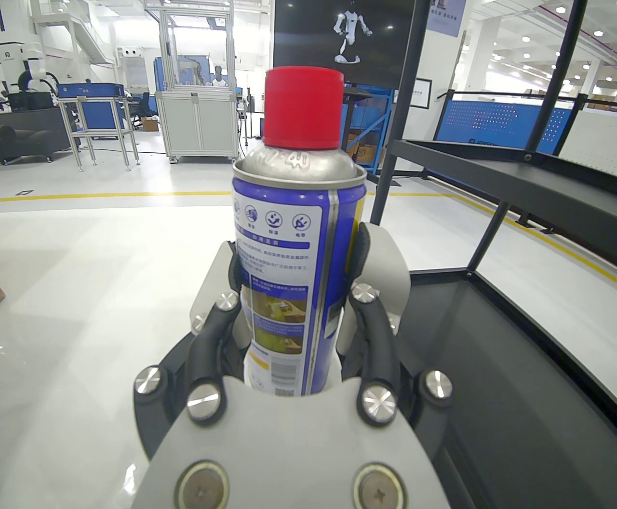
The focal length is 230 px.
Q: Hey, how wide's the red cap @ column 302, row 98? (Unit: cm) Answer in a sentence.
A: The span of the red cap @ column 302, row 98 from edge to edge is 3.0 centimetres.
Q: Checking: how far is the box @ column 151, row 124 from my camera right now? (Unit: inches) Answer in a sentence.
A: In camera coordinates, the box @ column 151, row 124 has a depth of 177.5 inches.
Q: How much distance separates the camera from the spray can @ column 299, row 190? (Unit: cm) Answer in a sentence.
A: The depth of the spray can @ column 299, row 190 is 8.4 centimetres.
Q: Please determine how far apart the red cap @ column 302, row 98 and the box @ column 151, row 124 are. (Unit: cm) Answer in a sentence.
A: Measured point to point, the red cap @ column 302, row 98 and the box @ column 151, row 124 are 578.2 centimetres apart.
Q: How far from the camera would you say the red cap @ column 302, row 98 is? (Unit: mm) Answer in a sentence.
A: The range from the camera to the red cap @ column 302, row 98 is 82 millimetres.
